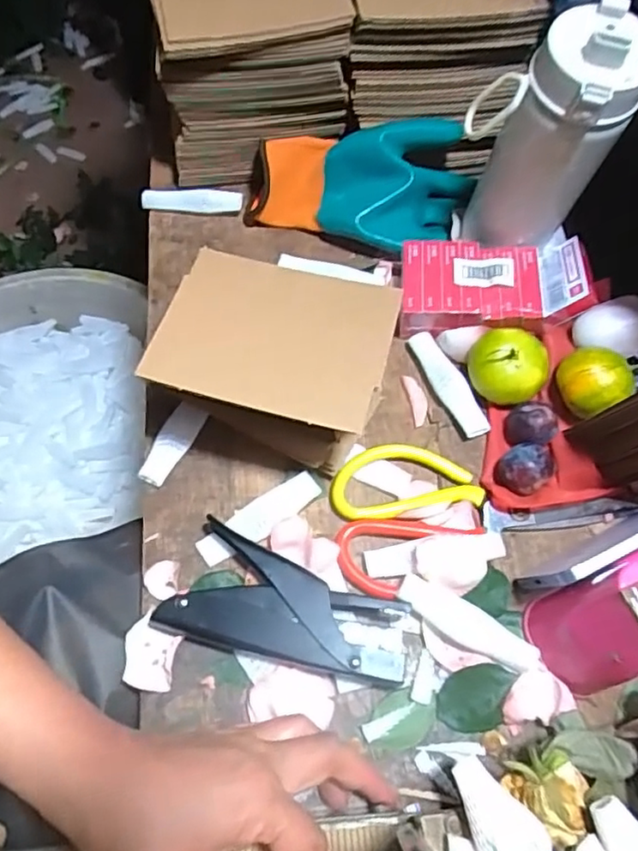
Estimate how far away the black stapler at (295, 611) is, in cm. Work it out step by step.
Opposite edges: (187, 592), (398, 688)
True size ≈ 14.3 cm
Apparent size = √((398 − 187)² + (688 − 592)²) = 232 px
Focal length ≈ 620 px
Distance = focal length × true size / apparent size = 620 × 14.3 / 232 = 38.2 cm
